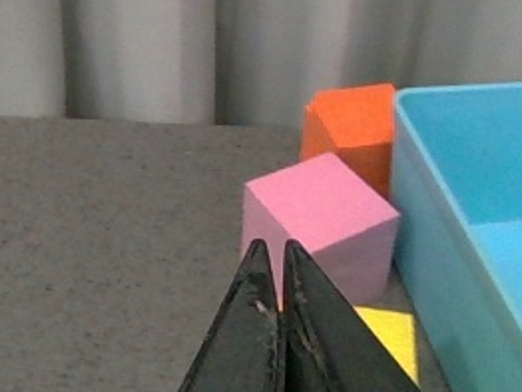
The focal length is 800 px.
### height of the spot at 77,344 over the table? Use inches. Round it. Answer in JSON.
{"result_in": 0}

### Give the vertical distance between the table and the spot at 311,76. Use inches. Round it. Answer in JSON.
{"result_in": 1}

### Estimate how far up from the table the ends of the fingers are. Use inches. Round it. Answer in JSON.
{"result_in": 10}

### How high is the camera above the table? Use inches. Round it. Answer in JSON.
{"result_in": 13}

